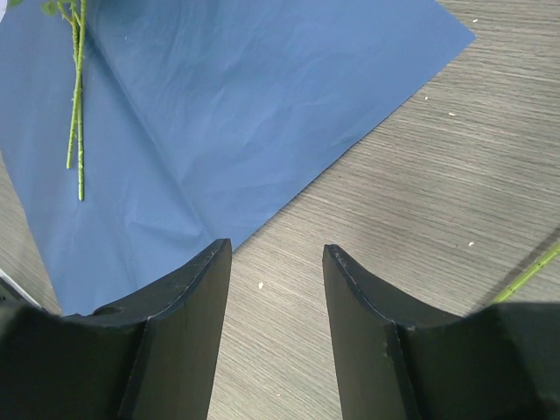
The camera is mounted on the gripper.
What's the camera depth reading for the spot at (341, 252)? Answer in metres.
0.128
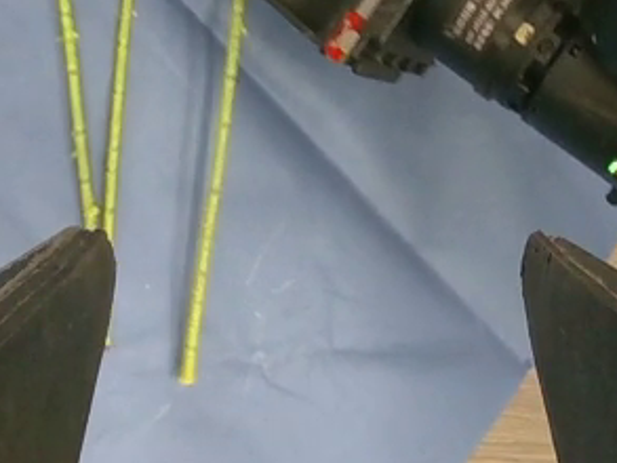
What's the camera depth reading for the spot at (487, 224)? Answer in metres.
0.467
